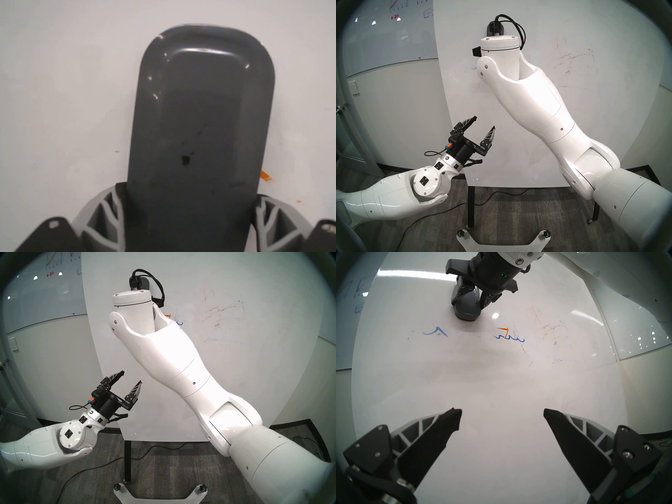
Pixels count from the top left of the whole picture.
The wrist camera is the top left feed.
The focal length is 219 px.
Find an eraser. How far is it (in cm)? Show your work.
Position in the image: (199, 144)
Edges: (130, 147), (261, 166)
Apparent size = √((261 − 130)² + (166 − 147)²) = 132 px
Physical size ≈ 6.0 cm
Depth = focal length × physical size / apparent size = 219 × 6.0 / 132 = 10.0 cm
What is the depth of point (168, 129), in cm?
9.5
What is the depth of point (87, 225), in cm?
7.4
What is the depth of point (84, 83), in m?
0.112
